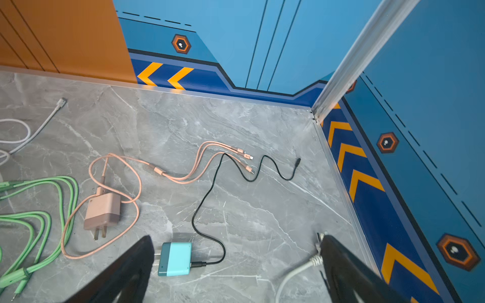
(1) Could you estimate how far the teal adapter is from the camera?
Solution: 26.0 centimeters
(2) how wide the teal adapter is?
Solution: 4.4 centimeters
